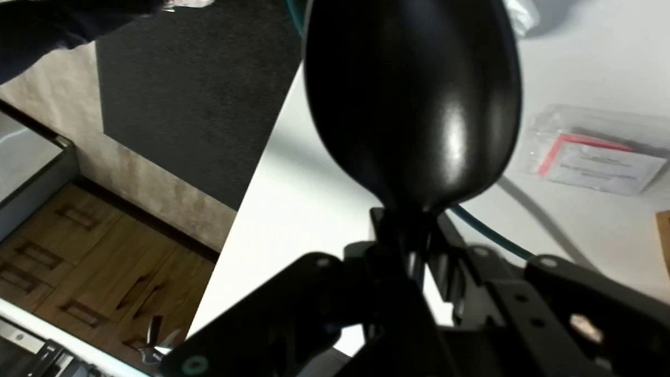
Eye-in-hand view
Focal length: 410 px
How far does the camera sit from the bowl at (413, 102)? About 13.9cm.
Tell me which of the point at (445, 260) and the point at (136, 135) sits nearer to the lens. The point at (445, 260).
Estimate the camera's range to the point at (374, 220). About 15.4cm.
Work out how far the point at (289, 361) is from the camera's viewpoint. About 10.3cm.
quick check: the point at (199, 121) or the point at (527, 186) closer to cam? The point at (527, 186).
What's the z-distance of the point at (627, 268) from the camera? About 36.3cm.
